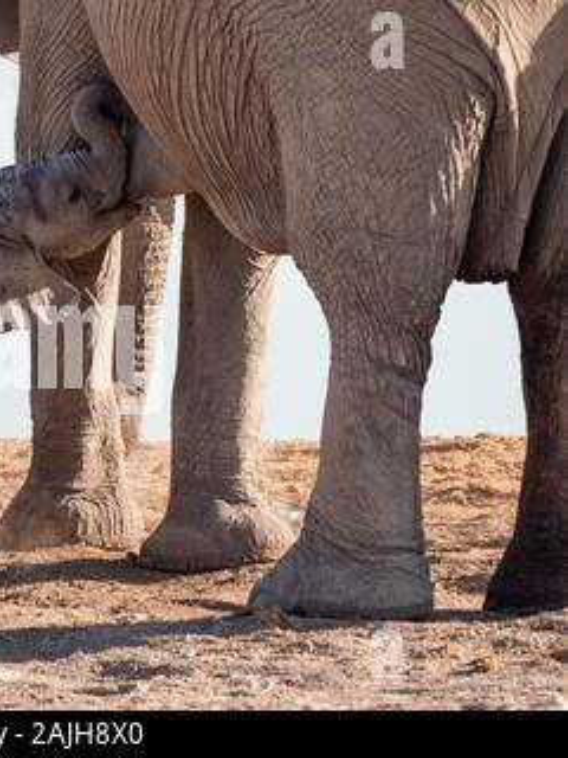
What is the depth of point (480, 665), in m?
13.078
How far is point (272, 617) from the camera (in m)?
14.148
